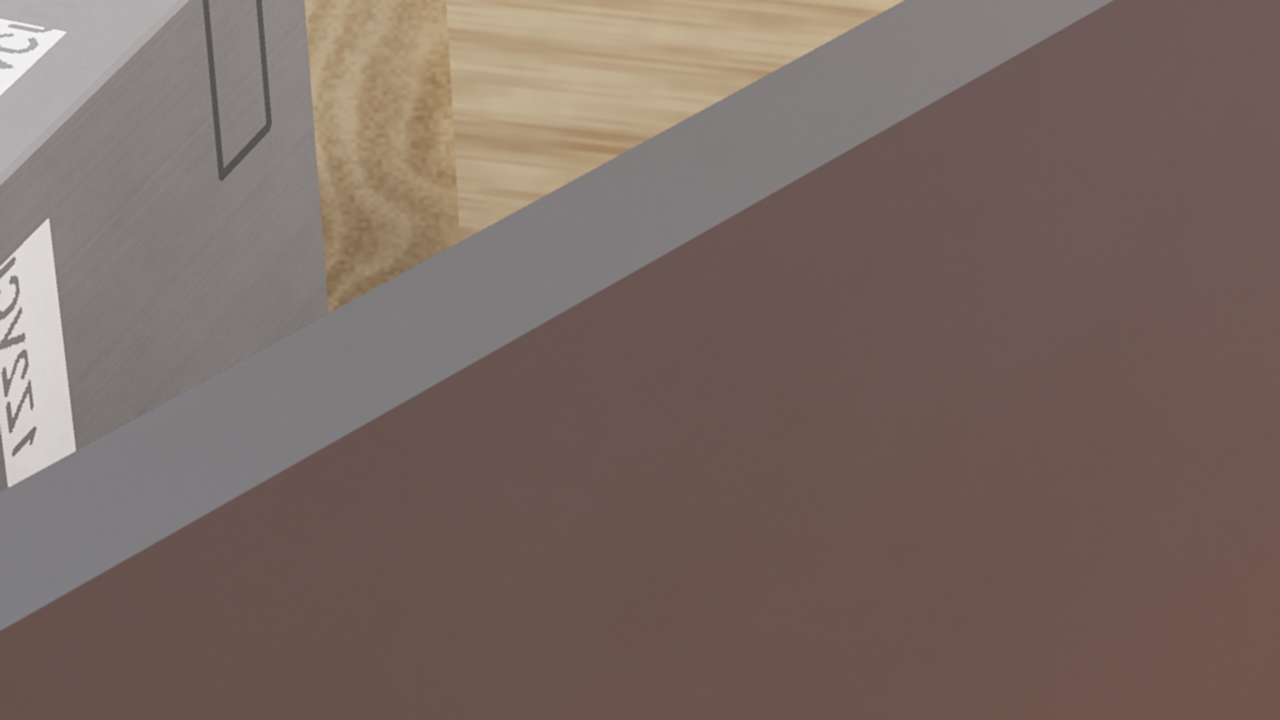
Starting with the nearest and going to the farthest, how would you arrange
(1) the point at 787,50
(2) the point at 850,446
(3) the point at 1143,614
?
(2) the point at 850,446 → (3) the point at 1143,614 → (1) the point at 787,50

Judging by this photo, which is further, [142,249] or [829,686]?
[142,249]

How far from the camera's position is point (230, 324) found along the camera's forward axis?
0.692 meters

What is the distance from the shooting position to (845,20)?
921mm

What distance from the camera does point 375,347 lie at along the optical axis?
0.521 m

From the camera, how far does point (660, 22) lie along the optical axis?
933 mm

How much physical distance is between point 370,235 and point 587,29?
0.264 ft

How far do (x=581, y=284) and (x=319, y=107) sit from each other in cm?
44.6

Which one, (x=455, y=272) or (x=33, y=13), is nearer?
(x=455, y=272)

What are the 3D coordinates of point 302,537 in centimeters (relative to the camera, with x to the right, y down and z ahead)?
(-3.8, 2.0, 50.7)

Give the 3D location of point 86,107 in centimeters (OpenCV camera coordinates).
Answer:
(-7.8, -3.5, 63.5)

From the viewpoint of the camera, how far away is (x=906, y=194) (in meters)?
0.567

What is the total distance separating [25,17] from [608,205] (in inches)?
5.54

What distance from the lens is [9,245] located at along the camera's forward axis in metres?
0.622

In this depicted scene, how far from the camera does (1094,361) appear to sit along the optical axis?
61.4cm

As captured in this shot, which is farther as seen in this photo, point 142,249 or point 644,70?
point 644,70

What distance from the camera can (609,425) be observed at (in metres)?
0.540

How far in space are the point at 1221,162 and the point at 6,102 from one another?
16.9 cm

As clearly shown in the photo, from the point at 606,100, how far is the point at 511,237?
1.343ft

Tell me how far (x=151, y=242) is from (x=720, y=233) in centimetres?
14.5

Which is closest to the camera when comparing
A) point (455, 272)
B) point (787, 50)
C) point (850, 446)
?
point (455, 272)

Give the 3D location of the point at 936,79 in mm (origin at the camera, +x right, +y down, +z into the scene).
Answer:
(37, -35, 568)

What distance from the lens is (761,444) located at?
22.23 inches
